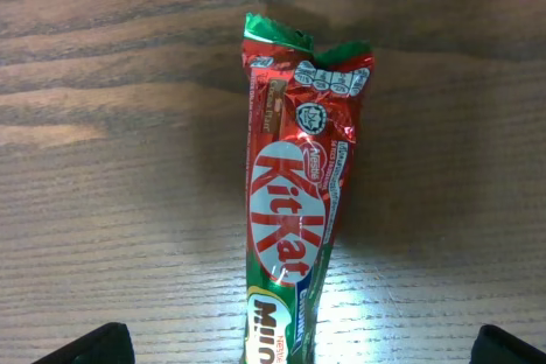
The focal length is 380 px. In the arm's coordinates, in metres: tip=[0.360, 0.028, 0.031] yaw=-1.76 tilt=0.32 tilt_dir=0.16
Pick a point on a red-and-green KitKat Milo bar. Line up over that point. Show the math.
Red-and-green KitKat Milo bar: at (307, 91)
Going straight down, the gripper lands at: (301, 316)
Error right in the picture ~ 0.001 m
Error up in the picture ~ 0.063 m
Picture right, in the arm's axes = (cos(yaw), sin(yaw)) = (cos(-1.76), sin(-1.76)) = (-0.188, -0.982)
Picture up, in the arm's axes = (-sin(yaw), cos(yaw)) = (0.982, -0.188)
Move = error right * picture right + error up * picture up = 0.001 * (-0.188, -0.982) + 0.063 * (0.982, -0.188) = (0.062, -0.013) m
Goal = tip + move = (0.360, 0.028) + (0.062, -0.013) = (0.422, 0.015) m
Length of the move = sqrt(0.062**2 + (-0.013)**2) = 0.063 m
Lined up already (within 0.02 m)? 0.063 >= 0.02, so no
